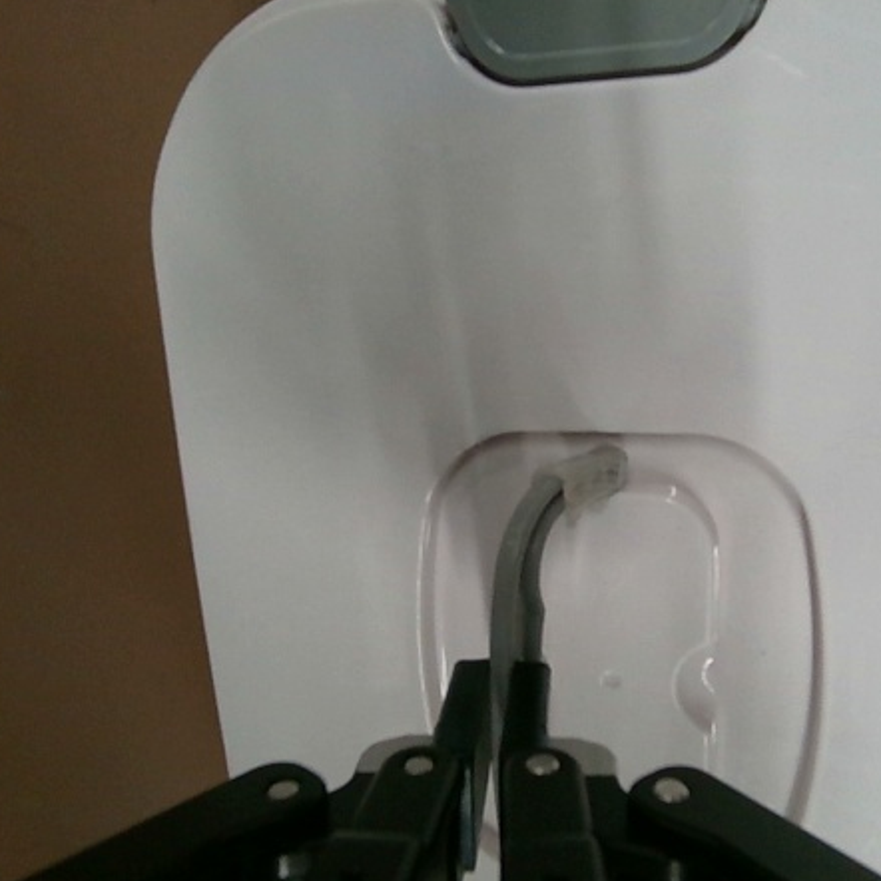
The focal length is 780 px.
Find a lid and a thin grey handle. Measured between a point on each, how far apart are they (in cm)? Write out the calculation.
Lid: at (602, 12), depth ≈ 21.4 cm
Thin grey handle: at (529, 581), depth ≈ 19.0 cm
Difference across the image ≈ 15.5 cm
Depth difference = 21.4 − 19.0 = 2.4 cm
Straight-line distance = √(difference across the image² + depth difference²) = √(15.5² + 2.4²) = 15.7 cm
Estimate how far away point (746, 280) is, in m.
0.23
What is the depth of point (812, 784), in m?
0.26
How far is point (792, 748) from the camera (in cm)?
25.8
